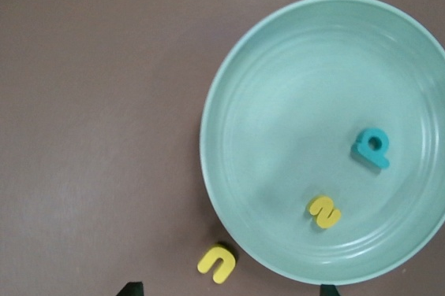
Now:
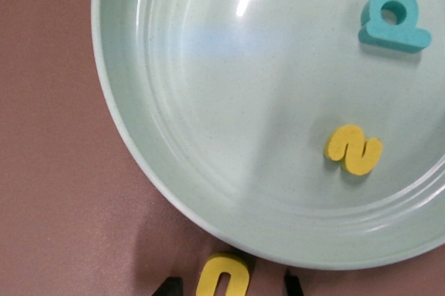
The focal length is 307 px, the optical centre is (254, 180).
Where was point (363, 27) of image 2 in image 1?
[355, 143]
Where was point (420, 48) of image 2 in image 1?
[381, 167]
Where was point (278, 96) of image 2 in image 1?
[293, 163]
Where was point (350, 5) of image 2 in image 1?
[353, 126]
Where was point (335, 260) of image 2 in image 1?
[292, 273]
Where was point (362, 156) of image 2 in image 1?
[328, 217]
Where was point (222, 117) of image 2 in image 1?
[256, 164]
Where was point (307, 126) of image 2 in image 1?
[303, 187]
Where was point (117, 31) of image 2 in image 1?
[219, 96]
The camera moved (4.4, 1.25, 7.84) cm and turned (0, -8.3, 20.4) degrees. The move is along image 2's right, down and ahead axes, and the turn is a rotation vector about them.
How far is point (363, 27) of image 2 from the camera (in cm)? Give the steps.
Match in image 1: (355, 143)
Lens distortion: small
With the camera's turn undone = (355, 143) rotated by (0, 8.3, -20.4) degrees = (385, 98)
Shift in y = 98 − 27 = 71 px
Pixels from centre = 98 − 180 = -82 px
Depth = (focal length × move down − pixels from centre × move ahead) / shift = (307 × 1.25 − (-82) × 7.84) / 71 = (383.75 − (-642.88)) / 71 = 1026.63 / 71 = 14.5 cm
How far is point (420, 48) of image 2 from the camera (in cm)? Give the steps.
Match in image 1: (381, 167)
Lens distortion: small
With the camera's turn undone = (381, 167) rotated by (0, 8.3, -20.4) degrees = (422, 111)
Shift in y = 111 − 48 = 63 px
Pixels from centre = 111 − 180 = -69 px
Depth = (focal length × move down − pixels from centre × move ahead) / shift = (307 × 1.25 − (-69) × 7.84) / 63 = (383.75 − (-540.96)) / 63 = 924.71 / 63 = 14.7 cm
